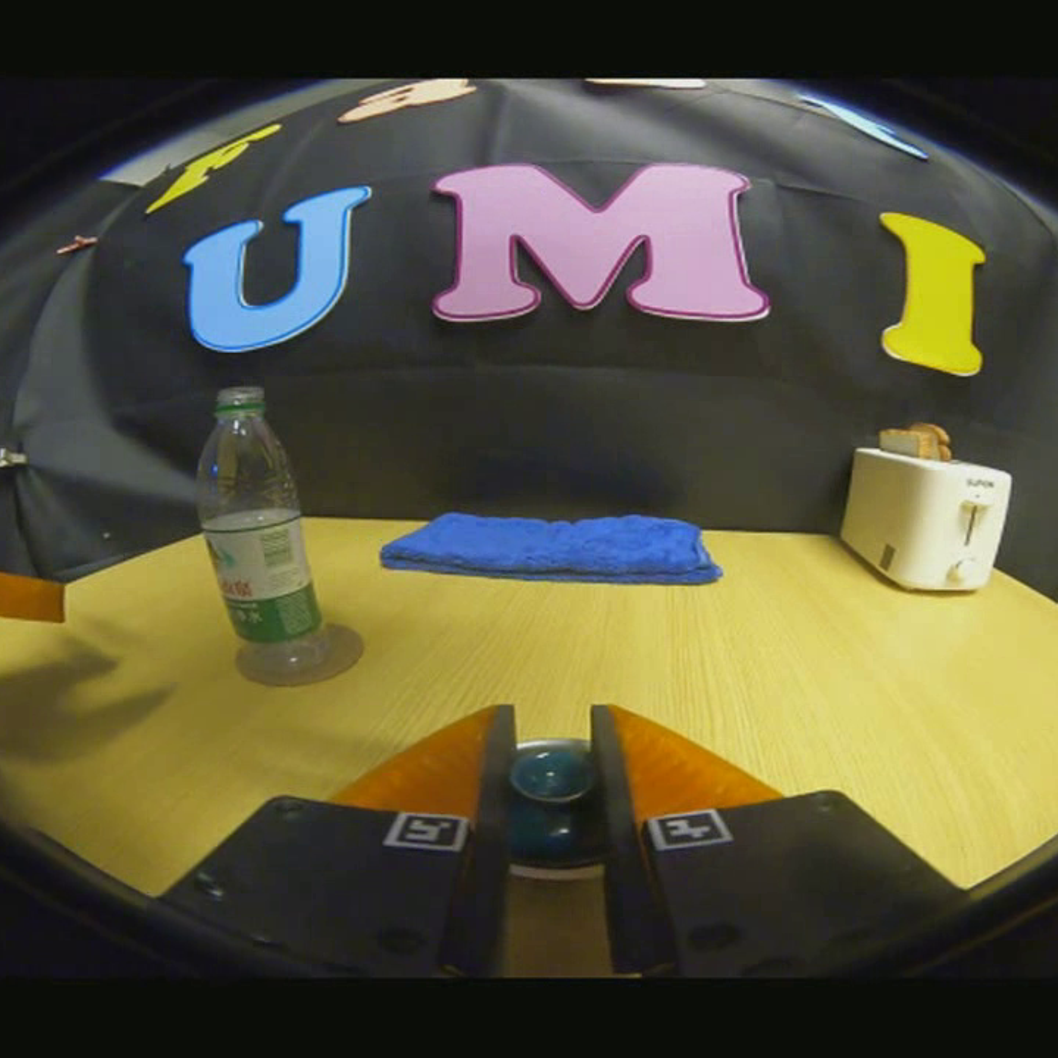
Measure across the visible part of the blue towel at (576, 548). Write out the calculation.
Real size ~ 37.3 cm
Edges: (388, 545), (706, 551)
Size in pixels = sqrt((706 - 388)**2 + (551 - 545)**2) = 318 px
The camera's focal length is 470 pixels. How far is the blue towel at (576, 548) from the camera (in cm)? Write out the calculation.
Distance from the camera = focal length * real size / size in pixels = 470 * 37.3 / 318 = 55.1 cm
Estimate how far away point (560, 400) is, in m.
0.562
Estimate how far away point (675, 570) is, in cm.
47.2
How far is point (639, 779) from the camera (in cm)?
9.3
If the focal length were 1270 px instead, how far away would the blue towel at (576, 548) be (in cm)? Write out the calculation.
Distance from the camera = focal length * real size / size in pixels = 1270 * 37.3 / 318 = 149.0 cm
